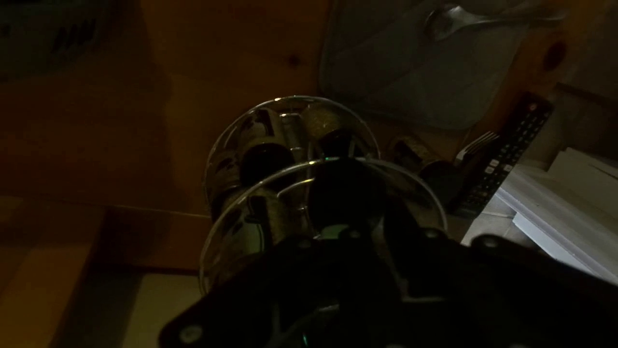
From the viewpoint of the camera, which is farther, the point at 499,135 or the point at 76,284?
the point at 499,135

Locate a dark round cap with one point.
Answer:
(344, 190)

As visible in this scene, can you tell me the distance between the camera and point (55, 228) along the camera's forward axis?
12.85 inches

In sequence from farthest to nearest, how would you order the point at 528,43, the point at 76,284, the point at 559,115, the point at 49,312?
1. the point at 559,115
2. the point at 528,43
3. the point at 76,284
4. the point at 49,312

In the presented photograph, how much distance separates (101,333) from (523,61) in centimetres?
53.3

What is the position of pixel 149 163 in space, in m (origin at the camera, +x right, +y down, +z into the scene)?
(-0.163, -0.013, 0.357)

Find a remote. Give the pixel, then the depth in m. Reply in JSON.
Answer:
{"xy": [507, 152], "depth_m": 0.417}

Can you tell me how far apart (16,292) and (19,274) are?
1.7 centimetres

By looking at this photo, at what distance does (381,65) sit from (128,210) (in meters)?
0.302

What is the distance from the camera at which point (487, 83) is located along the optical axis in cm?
38.5

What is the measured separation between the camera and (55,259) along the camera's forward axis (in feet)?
0.985

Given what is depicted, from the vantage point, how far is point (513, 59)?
38.5cm

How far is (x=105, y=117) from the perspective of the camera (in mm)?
327

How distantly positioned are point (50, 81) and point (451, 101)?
0.384 meters

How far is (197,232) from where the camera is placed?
411mm

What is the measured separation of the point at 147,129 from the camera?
0.340m

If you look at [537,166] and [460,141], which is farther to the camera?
[537,166]

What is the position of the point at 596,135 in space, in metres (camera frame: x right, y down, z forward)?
(1.239, -0.179, 1.540)

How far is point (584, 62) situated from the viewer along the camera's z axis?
1346mm
